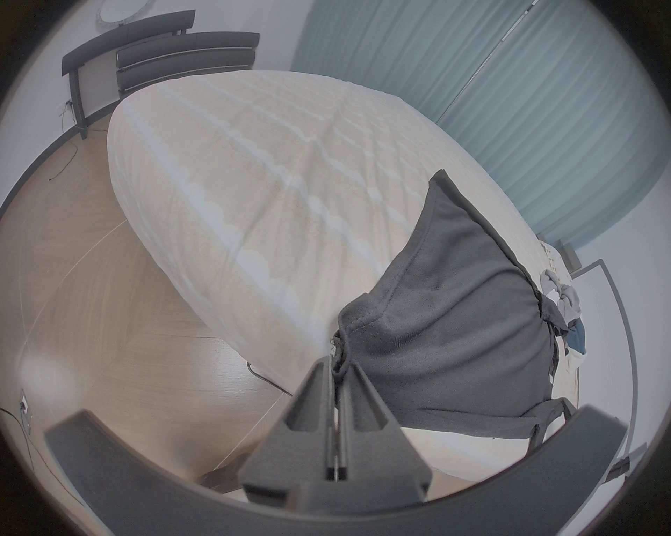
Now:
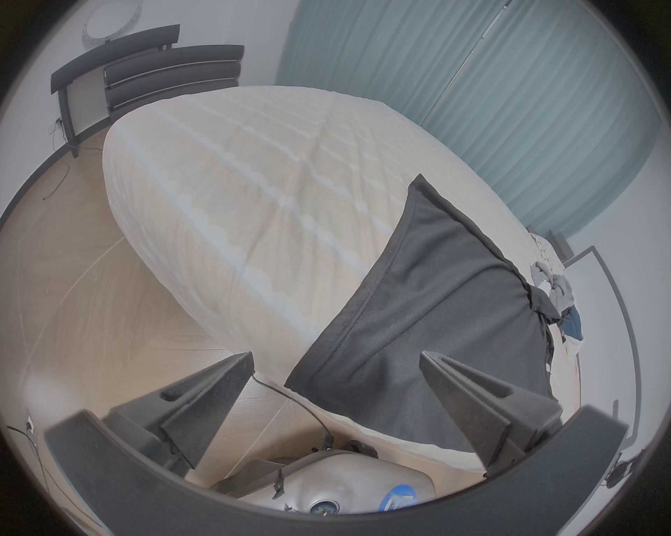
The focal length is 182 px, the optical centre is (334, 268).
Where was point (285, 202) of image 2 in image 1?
[291, 181]
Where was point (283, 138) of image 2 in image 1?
[294, 119]
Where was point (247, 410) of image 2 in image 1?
[241, 402]
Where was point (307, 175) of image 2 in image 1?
[318, 156]
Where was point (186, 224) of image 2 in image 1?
[181, 199]
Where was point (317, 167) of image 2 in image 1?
[329, 149]
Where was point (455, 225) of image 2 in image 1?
[472, 224]
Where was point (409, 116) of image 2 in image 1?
[425, 113]
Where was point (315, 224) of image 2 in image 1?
[324, 207]
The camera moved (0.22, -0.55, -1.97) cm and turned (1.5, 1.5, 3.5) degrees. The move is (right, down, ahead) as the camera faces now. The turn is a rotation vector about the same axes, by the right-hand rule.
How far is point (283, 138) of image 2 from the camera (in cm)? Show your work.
Match in image 1: (294, 119)
Lens distortion: too large to triangulate
Estimated depth ~ 23.7 cm
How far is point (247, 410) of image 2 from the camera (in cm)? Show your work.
Match in image 1: (241, 402)
Lens distortion: too large to triangulate
Estimated depth ~ 37.0 cm
